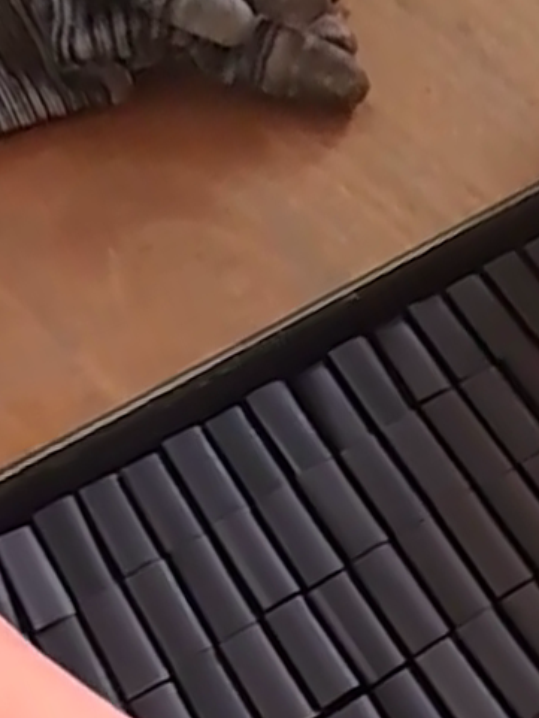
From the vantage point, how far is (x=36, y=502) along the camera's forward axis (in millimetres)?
314

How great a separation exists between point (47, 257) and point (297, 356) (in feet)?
0.342

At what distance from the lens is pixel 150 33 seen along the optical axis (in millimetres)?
385

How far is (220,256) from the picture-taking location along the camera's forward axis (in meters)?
0.376

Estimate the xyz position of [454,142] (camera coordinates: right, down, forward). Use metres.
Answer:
(0.068, -0.078, 0.388)

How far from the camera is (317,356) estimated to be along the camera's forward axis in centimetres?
33.2

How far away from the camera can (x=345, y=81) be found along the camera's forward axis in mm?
388

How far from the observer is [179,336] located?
14.20 inches

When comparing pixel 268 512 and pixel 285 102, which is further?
pixel 285 102

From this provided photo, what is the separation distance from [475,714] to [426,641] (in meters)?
0.024

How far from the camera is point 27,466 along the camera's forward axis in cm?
31.6

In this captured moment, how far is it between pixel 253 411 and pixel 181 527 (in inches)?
1.75

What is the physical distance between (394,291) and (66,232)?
12.3 centimetres

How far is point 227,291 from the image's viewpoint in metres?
0.368

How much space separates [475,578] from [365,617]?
0.034m

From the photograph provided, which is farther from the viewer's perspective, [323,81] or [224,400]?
[323,81]

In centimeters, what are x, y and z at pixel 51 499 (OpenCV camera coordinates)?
(-6.6, 4.3, 31.5)

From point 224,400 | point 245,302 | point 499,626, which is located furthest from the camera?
point 245,302

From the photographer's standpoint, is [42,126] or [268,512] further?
[42,126]

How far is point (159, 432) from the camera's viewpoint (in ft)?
1.057

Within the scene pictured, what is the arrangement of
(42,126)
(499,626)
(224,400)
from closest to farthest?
(499,626) < (224,400) < (42,126)

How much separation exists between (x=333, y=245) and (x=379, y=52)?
0.088 metres

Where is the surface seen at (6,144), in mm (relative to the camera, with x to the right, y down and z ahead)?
(-97, -78, 401)
